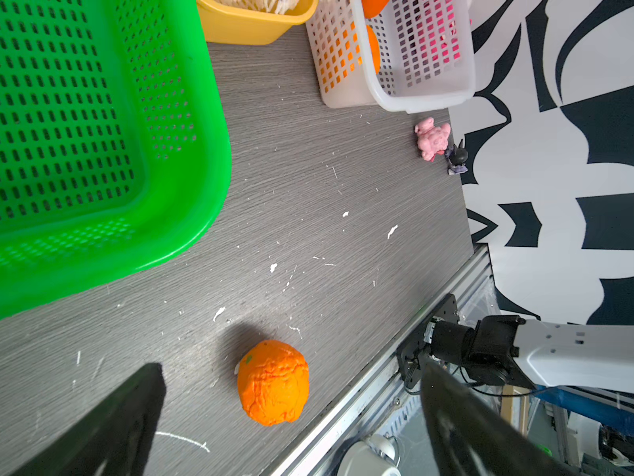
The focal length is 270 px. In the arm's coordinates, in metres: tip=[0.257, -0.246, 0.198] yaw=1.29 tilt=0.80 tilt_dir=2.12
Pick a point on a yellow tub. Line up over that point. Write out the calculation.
Yellow tub: pixel (232, 25)
Going straight down, the gripper lands at: (171, 304)
Error right in the image ≈ 0.034 m
Error up in the image ≈ 0.237 m
Image right, in the arm's axes = (cos(yaw), sin(yaw)) = (cos(1.29), sin(1.29)) = (0.277, 0.961)
Image up, in the arm's axes = (-sin(yaw), cos(yaw)) = (-0.961, 0.277)
Move = error right × image right + error up × image up = 0.034 × (0.277, 0.961) + 0.237 × (-0.961, 0.277) = (-0.218, 0.098) m
New position = tip + move = (0.257, -0.246) + (-0.218, 0.098) = (0.039, -0.148) m
Length of the move = √((-0.218)² + 0.098²) = 0.239 m
Lined up before moving (within 0.02 m)? 0.239 ≥ 0.02, so no
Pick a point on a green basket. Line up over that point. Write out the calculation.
Green basket: pixel (65, 147)
Going straight down, the gripper lands at: (171, 304)
Error right in the image ≈ -0.081 m
Error up in the image ≈ 0.118 m
Image right, in the arm's axes = (cos(yaw), sin(yaw)) = (cos(1.29), sin(1.29)) = (0.277, 0.961)
Image up, in the arm's axes = (-sin(yaw), cos(yaw)) = (-0.961, 0.277)
Move = error right × image right + error up × image up = -0.081 × (0.277, 0.961) + 0.118 × (-0.961, 0.277) = (-0.136, -0.045) m
New position = tip + move = (0.257, -0.246) + (-0.136, -0.045) = (0.121, -0.291) m
Length of the move = √((-0.136)² + (-0.045)²) = 0.143 m
Lined up before moving (within 0.02 m)? 0.143 ≥ 0.02, so no
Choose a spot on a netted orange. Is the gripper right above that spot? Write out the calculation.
Netted orange: pixel (274, 371)
Going straight down, the gripper lands at: (171, 304)
Error right in the image ≈ 0.076 m
Error up in the image ≈ -0.055 m
Image right, in the arm's axes = (cos(yaw), sin(yaw)) = (cos(1.29), sin(1.29)) = (0.277, 0.961)
Image up, in the arm's axes = (-sin(yaw), cos(yaw)) = (-0.961, 0.277)
Move = error right × image right + error up × image up = 0.076 × (0.277, 0.961) + (-0.055) × (-0.961, 0.277) = (0.074, 0.058) m
New position = tip + move = (0.257, -0.246) + (0.074, 0.058) = (0.331, -0.188) m
Length of the move = √(0.074² + 0.058²) = 0.094 m
Lined up (within 0.02 m)? 0.094 ≥ 0.02, so no
